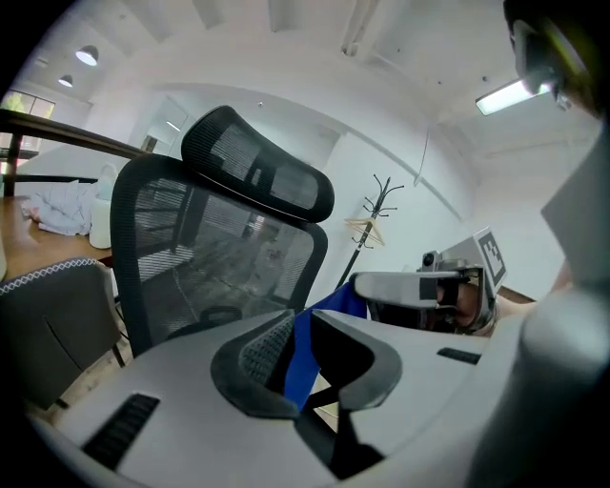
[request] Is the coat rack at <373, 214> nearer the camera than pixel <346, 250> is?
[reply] yes
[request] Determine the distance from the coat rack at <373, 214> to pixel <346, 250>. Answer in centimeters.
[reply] 48.1 centimeters
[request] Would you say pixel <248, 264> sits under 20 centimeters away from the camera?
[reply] no
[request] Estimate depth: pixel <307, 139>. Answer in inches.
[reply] 99.1 inches
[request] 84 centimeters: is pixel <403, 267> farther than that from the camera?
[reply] yes
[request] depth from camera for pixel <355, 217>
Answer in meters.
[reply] 1.499 meters
